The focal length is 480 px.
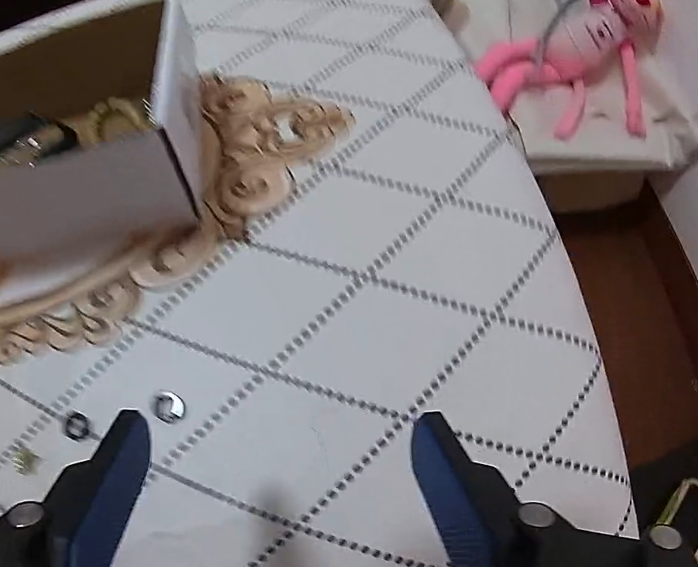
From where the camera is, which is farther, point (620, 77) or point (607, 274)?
point (607, 274)

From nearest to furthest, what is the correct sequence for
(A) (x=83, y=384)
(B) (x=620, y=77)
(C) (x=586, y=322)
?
(A) (x=83, y=384)
(C) (x=586, y=322)
(B) (x=620, y=77)

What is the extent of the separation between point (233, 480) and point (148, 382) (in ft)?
0.193

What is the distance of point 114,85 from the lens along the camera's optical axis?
10.30 inches

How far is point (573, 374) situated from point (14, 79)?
0.361 metres

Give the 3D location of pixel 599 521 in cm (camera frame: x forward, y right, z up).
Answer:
(17.2, 11.5, -10.3)

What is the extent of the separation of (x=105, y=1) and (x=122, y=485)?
0.441 m

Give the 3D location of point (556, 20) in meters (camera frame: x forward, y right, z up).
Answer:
(0.644, 0.354, 0.425)

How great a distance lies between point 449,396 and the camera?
198mm

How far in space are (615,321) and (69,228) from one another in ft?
2.482

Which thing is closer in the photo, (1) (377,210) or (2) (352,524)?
(2) (352,524)

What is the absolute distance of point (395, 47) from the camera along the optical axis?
0.987 ft

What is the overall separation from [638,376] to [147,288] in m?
0.725

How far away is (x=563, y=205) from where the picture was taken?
67.2 cm

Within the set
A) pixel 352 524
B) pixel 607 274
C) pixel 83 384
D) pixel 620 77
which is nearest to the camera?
pixel 352 524

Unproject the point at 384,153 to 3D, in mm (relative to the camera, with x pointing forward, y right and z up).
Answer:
(256, 21, 71)

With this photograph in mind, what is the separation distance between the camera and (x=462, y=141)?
0.262 metres

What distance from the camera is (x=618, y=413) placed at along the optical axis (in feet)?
2.055

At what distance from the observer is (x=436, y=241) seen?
0.231 metres

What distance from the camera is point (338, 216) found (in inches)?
9.33

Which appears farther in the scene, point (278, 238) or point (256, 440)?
point (278, 238)

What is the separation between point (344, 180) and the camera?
247 mm

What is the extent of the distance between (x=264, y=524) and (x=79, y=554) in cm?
12.1
